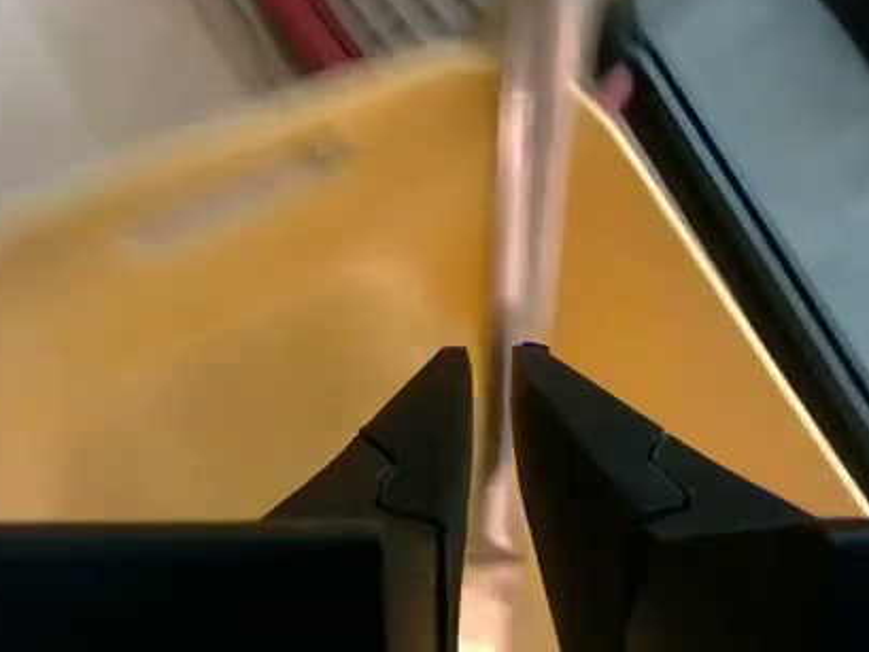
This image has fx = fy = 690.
Give the end-effector-frame move to the thin pale stick at (532, 141), all three parts. (Unit: centimeters) Return JSON. Positive means right and down and forward.
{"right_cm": 0.7, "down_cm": -3.2, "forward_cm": 3.6}
